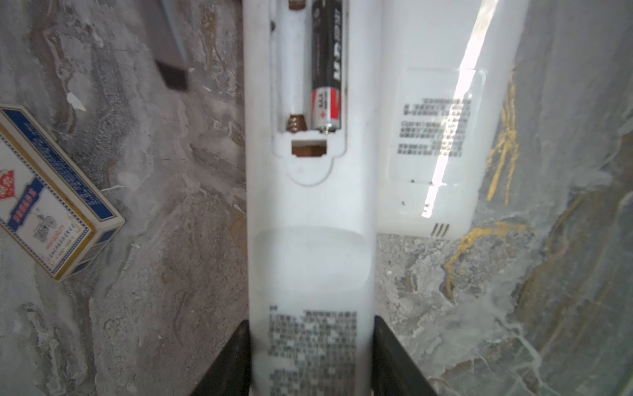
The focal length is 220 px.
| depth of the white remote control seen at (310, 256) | 7.5 centimetres |
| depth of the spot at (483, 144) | 9.0 centimetres |
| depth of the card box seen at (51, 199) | 13.0 centimetres |
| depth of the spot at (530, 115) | 9.9 centimetres |
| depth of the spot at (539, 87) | 9.6 centimetres |
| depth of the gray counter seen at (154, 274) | 15.6 centimetres |
